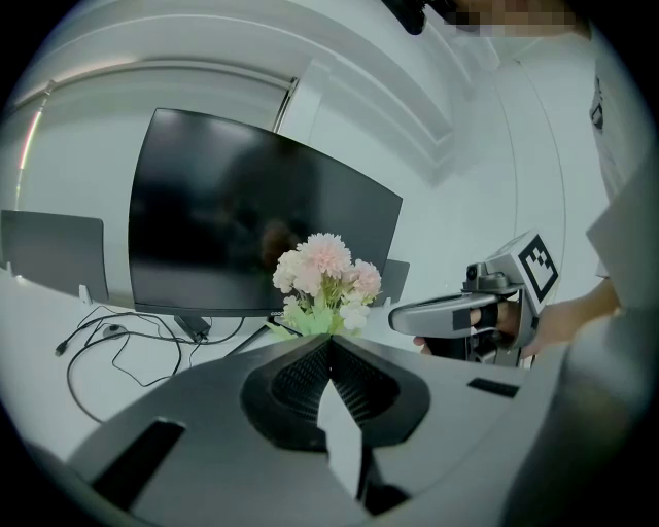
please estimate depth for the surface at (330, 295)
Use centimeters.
15.9 cm.
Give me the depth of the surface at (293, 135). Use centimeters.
42.5 cm.
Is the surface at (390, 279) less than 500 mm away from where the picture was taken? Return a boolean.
False
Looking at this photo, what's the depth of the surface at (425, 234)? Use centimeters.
91.3 cm.
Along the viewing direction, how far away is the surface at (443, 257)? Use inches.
34.0 in.
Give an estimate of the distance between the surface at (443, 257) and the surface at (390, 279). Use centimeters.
46.0 cm.
